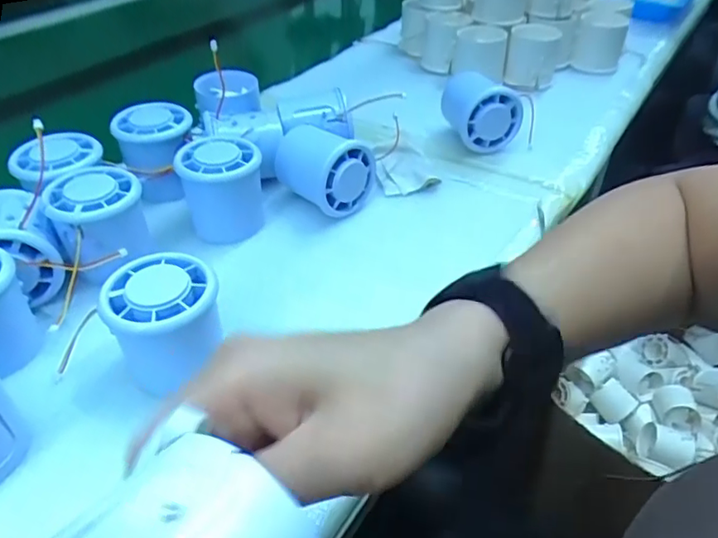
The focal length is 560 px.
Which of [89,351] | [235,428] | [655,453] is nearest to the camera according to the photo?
[235,428]

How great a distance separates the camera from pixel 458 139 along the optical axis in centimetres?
49.0

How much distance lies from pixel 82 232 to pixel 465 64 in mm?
451

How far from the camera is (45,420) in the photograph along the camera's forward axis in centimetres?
28.7

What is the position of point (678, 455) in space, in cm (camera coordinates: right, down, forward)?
(42.9, 25.0, 75.1)

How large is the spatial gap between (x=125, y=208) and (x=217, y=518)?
268 mm

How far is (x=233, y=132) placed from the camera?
1.350ft

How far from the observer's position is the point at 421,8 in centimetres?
62.7

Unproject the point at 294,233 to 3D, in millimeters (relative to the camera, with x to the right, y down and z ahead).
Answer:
(-46, -25, 405)

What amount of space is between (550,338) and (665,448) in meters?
0.680

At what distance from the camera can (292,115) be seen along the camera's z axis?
437 millimetres

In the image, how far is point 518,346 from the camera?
0.200 meters

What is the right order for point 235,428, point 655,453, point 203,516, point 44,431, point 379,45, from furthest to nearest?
point 655,453, point 379,45, point 44,431, point 235,428, point 203,516

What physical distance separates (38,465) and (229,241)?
180mm

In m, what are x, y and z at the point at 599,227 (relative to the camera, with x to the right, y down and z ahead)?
(0.113, -0.020, 0.262)

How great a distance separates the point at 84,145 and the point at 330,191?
169mm

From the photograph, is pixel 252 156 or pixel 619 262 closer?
pixel 619 262

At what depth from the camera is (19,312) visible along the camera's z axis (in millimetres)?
312

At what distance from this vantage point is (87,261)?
34.4 centimetres

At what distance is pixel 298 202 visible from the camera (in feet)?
1.387

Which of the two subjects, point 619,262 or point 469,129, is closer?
point 619,262

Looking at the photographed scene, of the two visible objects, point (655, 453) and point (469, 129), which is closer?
point (469, 129)

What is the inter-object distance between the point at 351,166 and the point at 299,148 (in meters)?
0.049
